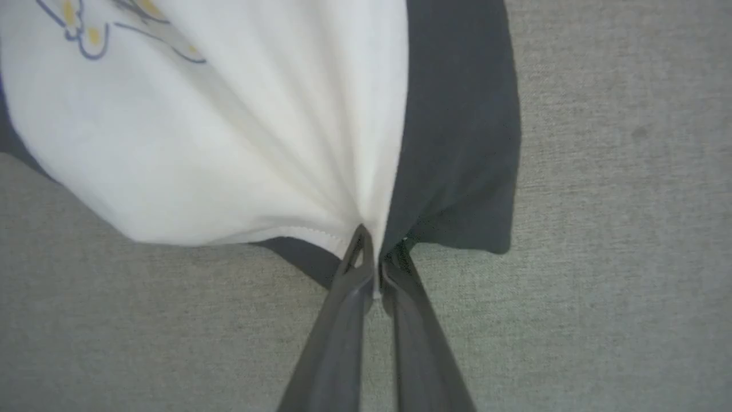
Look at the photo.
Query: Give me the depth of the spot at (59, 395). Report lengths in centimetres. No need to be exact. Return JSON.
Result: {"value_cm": 12}
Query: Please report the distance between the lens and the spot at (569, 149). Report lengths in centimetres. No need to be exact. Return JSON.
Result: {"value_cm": 11}
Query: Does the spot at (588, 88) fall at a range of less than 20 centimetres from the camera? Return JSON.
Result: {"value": true}
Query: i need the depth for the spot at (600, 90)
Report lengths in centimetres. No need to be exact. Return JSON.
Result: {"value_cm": 11}
